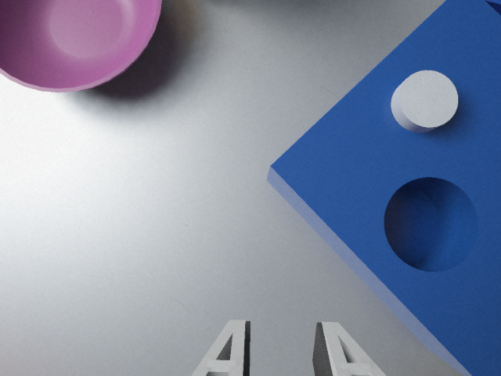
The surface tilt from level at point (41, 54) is 33 deg.
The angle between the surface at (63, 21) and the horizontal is 0 deg.
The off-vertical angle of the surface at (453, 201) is 0 deg.
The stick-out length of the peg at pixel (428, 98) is 1.2 cm.
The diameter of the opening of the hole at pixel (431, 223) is 5.4 cm.
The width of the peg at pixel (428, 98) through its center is 3.3 cm.
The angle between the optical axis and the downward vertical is 5 deg.
